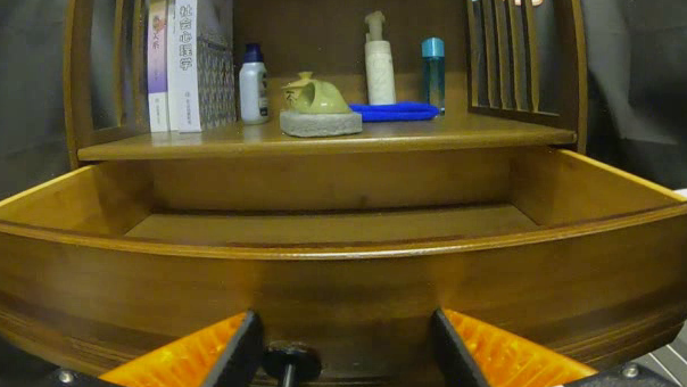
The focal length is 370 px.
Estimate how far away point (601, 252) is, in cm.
13.9
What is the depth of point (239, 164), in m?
0.446
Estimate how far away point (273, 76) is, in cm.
65.6
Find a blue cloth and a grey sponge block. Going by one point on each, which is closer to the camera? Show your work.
Blue cloth: at (408, 112), depth ≈ 50.3 cm
Grey sponge block: at (297, 123), depth ≈ 34.9 cm
Depths: 34.9 < 50.3
Closer to the camera: grey sponge block
